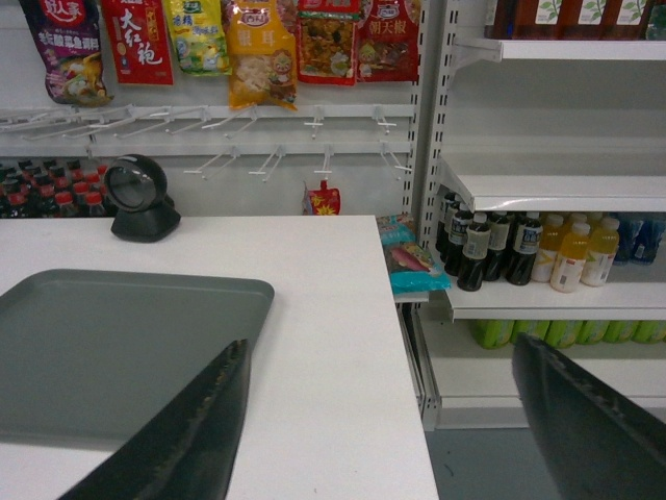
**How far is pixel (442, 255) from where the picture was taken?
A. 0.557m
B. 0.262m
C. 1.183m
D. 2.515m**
C

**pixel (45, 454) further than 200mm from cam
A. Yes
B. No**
A

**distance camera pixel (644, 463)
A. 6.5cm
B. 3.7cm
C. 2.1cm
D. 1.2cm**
A

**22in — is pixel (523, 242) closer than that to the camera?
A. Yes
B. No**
B

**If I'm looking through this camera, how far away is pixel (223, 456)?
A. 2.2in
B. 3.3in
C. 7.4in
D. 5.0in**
B

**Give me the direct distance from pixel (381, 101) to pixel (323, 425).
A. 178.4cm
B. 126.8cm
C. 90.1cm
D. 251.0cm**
C

